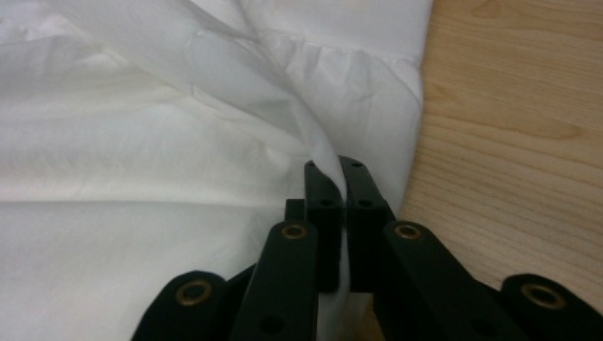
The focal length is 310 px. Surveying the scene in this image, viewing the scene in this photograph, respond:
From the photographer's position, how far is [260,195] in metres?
0.107

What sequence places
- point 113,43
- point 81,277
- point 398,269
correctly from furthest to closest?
point 113,43
point 81,277
point 398,269

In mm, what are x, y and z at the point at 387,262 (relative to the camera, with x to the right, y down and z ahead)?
(20, 21, 70)

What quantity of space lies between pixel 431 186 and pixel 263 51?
0.096 m

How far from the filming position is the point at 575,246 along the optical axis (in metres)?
0.096

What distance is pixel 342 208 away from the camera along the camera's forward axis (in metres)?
0.080

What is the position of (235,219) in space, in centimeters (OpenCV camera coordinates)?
(-2.2, 1.6, 10.5)

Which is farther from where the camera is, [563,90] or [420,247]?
[563,90]

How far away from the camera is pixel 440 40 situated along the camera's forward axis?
14.4 cm

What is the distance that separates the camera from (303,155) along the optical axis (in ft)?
0.360

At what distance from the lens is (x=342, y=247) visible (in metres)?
0.082

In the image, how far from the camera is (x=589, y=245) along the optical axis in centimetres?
9.5

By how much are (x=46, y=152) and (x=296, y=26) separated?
0.127 m

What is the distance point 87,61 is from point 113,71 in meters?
0.020

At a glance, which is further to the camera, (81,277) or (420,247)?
(81,277)

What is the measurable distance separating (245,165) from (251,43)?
2.74 inches

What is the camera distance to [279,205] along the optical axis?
0.104 meters

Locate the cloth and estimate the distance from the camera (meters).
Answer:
(142,142), 0.124 meters
